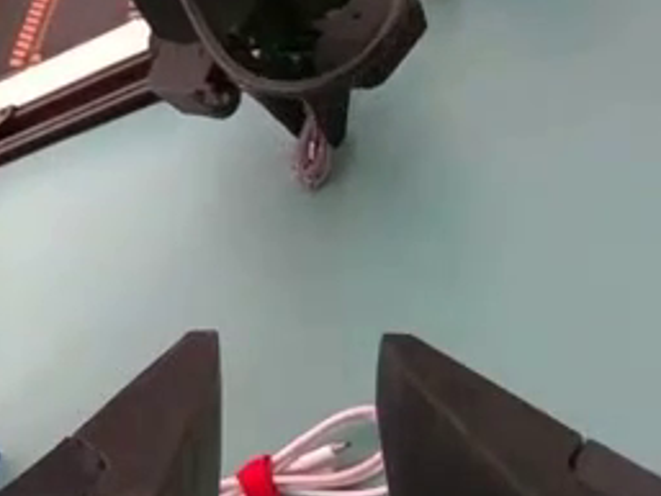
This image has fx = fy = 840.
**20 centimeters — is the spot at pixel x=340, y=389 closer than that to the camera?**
No

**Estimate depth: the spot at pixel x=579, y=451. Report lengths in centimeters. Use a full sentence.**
The spot at pixel x=579, y=451 is at a depth of 7.6 centimeters.

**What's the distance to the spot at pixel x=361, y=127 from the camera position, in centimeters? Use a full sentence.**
Looking through the camera, the spot at pixel x=361, y=127 is about 65.7 centimeters away.

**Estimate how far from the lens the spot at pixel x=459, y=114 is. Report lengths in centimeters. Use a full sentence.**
Seen from the camera, the spot at pixel x=459, y=114 lies at a depth of 62.5 centimeters.

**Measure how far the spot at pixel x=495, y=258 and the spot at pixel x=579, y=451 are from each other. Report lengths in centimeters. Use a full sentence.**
The estimated distance from the spot at pixel x=579, y=451 to the spot at pixel x=495, y=258 is 44.3 centimeters.

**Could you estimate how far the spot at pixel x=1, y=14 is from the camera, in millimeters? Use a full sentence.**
In this image, the depth of the spot at pixel x=1, y=14 is roughly 3919 millimeters.

